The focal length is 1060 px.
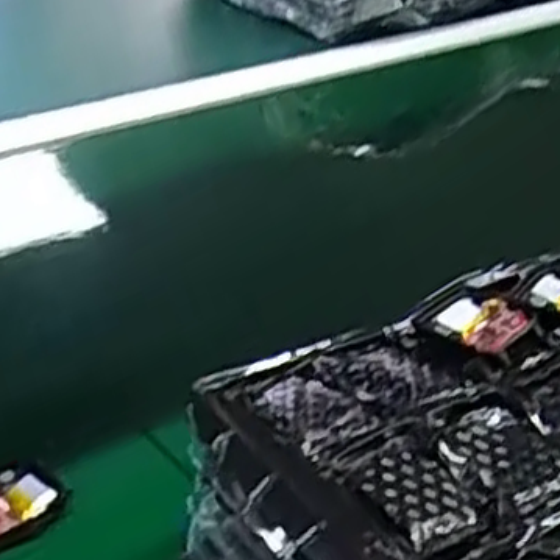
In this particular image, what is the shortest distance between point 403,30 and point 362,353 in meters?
0.703

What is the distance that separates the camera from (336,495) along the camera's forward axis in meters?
0.338

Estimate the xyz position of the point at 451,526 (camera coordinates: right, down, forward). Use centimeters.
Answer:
(5.4, 7.7, 33.4)

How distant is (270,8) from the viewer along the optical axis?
3.455 feet

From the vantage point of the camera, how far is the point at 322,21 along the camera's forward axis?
99.8 cm

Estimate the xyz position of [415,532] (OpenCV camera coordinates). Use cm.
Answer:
(4.2, 7.7, 32.7)

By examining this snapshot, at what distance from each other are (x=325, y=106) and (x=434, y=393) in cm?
68.9

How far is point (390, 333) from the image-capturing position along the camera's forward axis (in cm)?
44.2

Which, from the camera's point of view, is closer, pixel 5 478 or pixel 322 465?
pixel 322 465

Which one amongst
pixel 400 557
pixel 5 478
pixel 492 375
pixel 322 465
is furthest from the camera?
pixel 5 478

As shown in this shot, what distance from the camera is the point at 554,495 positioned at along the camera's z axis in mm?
361

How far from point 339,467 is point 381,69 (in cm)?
75.7

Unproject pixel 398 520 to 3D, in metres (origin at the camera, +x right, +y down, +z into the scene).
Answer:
(0.037, 0.074, 0.330)

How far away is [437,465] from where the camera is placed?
357 millimetres

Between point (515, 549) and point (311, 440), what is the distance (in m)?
0.075

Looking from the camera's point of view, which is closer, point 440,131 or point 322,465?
point 322,465

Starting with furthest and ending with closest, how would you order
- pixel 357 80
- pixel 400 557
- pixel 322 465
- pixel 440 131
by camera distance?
1. pixel 440 131
2. pixel 357 80
3. pixel 322 465
4. pixel 400 557

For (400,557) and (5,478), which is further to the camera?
(5,478)

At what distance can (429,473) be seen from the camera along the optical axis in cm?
35.2

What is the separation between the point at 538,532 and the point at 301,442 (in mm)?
82

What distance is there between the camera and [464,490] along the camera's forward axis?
0.351 meters

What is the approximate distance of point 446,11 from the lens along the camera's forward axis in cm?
110.0

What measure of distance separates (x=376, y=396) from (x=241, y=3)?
2.587 ft
